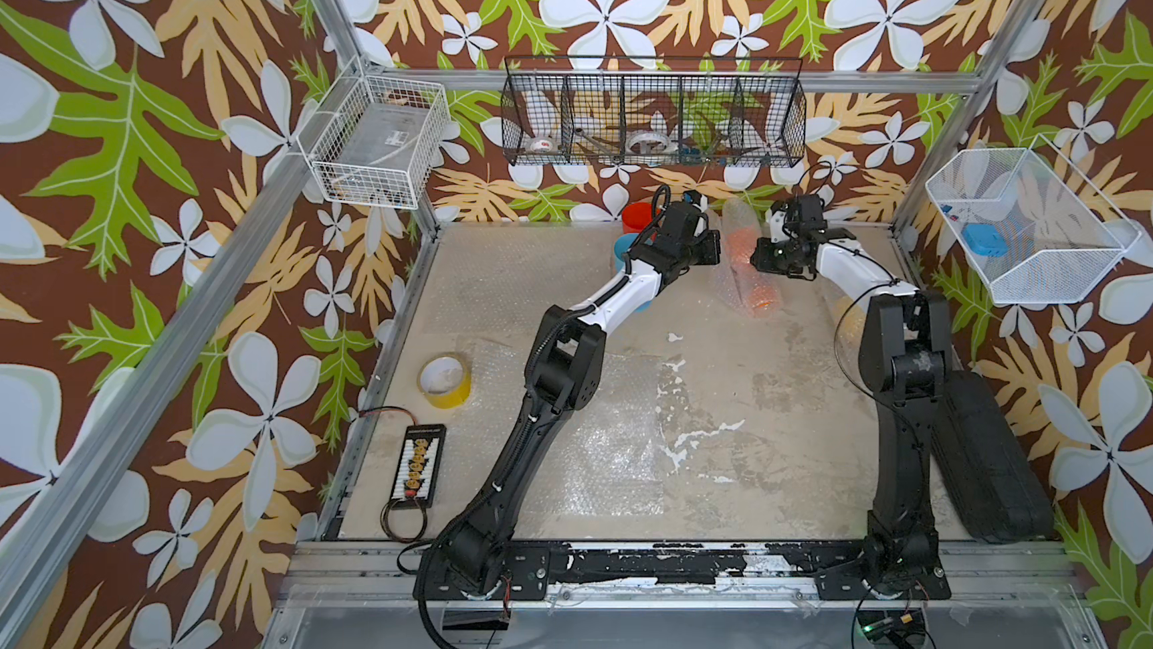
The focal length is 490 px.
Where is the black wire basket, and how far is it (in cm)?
(588, 110), 101.9 cm
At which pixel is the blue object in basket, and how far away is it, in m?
(986, 239), 0.834 m
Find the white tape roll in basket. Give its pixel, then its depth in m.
(647, 136), 1.000 m
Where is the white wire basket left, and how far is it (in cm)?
(377, 140), 87.5 cm
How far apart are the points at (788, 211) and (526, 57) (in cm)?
57.0
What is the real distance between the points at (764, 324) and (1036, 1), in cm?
73.3
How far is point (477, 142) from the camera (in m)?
1.085
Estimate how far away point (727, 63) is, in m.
0.942
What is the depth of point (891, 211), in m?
1.244
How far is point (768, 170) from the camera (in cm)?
114.4
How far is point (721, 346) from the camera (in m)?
1.016
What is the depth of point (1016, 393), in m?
0.881
